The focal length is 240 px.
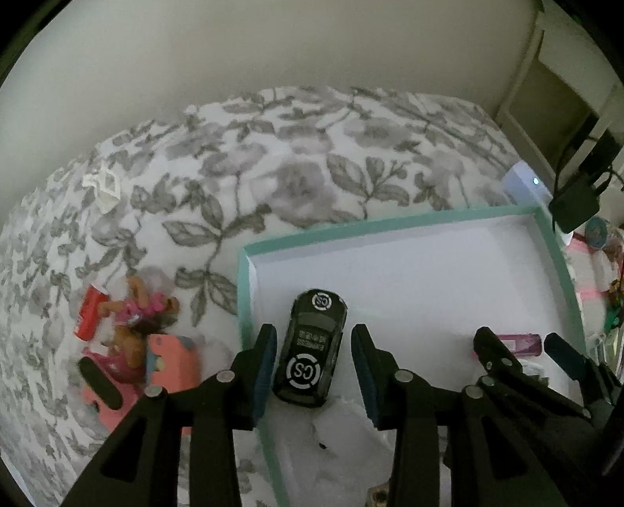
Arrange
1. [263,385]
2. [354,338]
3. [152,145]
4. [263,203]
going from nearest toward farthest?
[263,385]
[354,338]
[263,203]
[152,145]

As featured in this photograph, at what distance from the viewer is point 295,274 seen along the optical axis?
0.548 ft

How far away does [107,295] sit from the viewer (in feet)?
0.52

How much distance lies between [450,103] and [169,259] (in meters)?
0.44

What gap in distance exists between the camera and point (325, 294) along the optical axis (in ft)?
0.47

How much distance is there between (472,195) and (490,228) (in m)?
0.04

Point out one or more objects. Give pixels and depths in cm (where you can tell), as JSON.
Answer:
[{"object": "red can", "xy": [90, 318]}, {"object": "black toy car", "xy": [311, 349], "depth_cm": 12.0}, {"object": "pink lighter", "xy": [519, 343]}, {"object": "teal-rimmed tray", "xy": [392, 225], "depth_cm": 16.1}, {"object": "doll", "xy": [135, 314], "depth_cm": 13.4}]

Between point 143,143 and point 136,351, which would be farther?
point 143,143

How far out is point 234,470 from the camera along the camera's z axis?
0.04 m

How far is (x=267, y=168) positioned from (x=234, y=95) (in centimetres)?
18.4

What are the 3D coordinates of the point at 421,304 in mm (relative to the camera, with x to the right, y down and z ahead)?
(78, 35, 158)

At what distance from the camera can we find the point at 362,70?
30.5 cm

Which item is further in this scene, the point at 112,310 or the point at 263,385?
the point at 112,310

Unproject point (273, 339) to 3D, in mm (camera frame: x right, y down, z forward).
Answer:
(-18, 39, 105)

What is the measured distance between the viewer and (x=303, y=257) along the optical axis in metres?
0.17

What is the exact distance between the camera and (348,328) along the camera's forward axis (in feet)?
0.50

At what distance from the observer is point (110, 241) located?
7.39 inches

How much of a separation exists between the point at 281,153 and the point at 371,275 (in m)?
0.15
